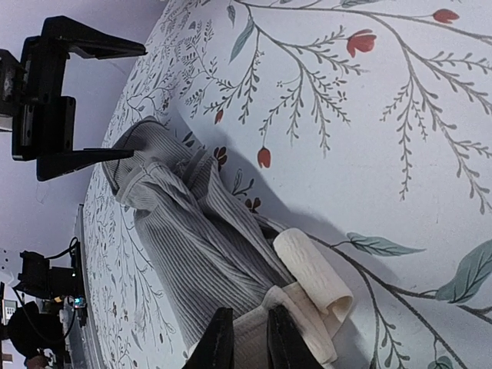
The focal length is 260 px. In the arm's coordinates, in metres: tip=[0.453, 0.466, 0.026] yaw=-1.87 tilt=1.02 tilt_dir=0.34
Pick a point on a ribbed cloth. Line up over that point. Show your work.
Ribbed cloth: at (207, 247)
Where the gripper would land: (250, 316)
Error right in the image ≈ -0.026 m
Error up in the image ≈ 0.029 m
Image right, in the arm's axes = (cos(yaw), sin(yaw)) = (cos(-1.87), sin(-1.87)) = (-0.295, -0.956)
Image up, in the arm's axes = (-sin(yaw), cos(yaw)) = (0.956, -0.295)
Move = error right · image right + error up · image up = -0.026 · (-0.295, -0.956) + 0.029 · (0.956, -0.295) = (0.035, 0.016) m
Goal = tip + move = (0.453, 0.466) + (0.035, 0.016) = (0.488, 0.482) m
Distance to move = √(0.035² + 0.016²) = 0.038 m
Already lined up (within 0.02 m)? 0.038 ≥ 0.02, so no
